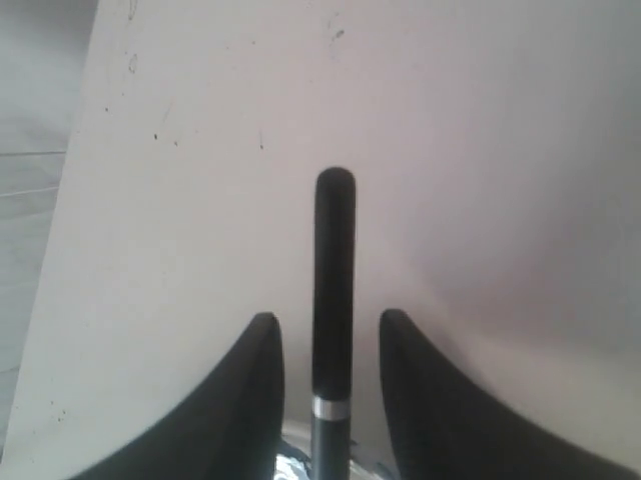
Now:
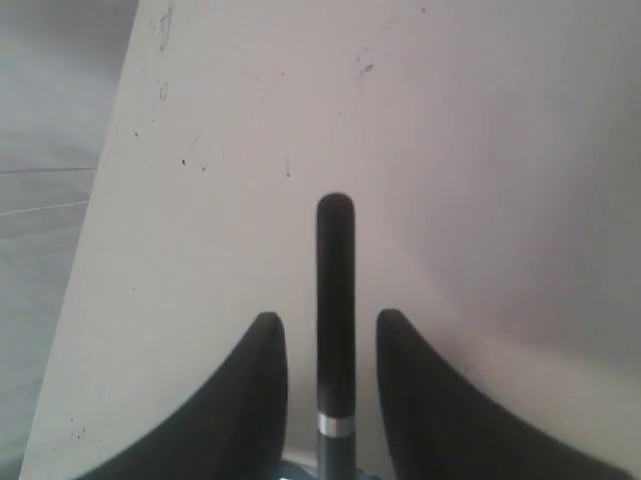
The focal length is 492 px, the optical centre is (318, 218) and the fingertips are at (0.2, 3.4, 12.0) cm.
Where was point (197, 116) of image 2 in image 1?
[169, 88]
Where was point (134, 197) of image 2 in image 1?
[106, 177]
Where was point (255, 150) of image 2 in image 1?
[230, 123]
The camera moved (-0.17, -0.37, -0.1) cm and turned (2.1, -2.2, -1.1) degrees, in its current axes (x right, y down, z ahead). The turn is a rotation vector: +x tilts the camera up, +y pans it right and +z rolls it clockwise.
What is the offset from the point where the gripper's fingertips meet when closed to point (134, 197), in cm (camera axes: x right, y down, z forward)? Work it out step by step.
Same point in image 1: (106, 177)
Lens distortion: small
Without the rotation = (106, 177) rotated by (-2.1, 2.2, 1.1) degrees = (129, 192)
Disparity in x = 129 − 134 = -5 px, too small to triangulate
Estimated depth ≈ 27.6 cm
Right of the camera = (x − centre x) × depth ÷ focal length = (134 − 318) × 27.6 ÷ 492 = -10.3 cm
Down from the camera = (y − centre y) × depth ÷ focal length = (197 − 218) × 27.6 ÷ 492 = -1.2 cm
Offset = (right, down, depth) − fingertips = (-10.3, -1.2, 27.6) − (0.2, 3.4, 12.0) = (-10.5, -4.6, 15.6) cm
Is that point where the fingertips would close? no
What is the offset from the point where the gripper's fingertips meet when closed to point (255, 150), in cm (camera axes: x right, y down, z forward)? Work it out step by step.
Same point in image 1: (230, 123)
Lens distortion: small
Without the rotation = (230, 123) rotated by (-2.1, 2.2, 1.1) degrees = (252, 141)
Disparity in y = 141 − 150 = -9 px, too small to triangulate
Estimated depth ≈ 19.1 cm
Right of the camera = (x − centre x) × depth ÷ focal length = (255 − 318) × 19.1 ÷ 492 = -2.4 cm
Down from the camera = (y − centre y) × depth ÷ focal length = (150 − 218) × 19.1 ÷ 492 = -2.6 cm
Offset = (right, down, depth) − fingertips = (-2.4, -2.6, 19.1) − (0.2, 3.4, 12.0) = (-2.6, -6.0, 7.1) cm
Is that point where the fingertips would close? no
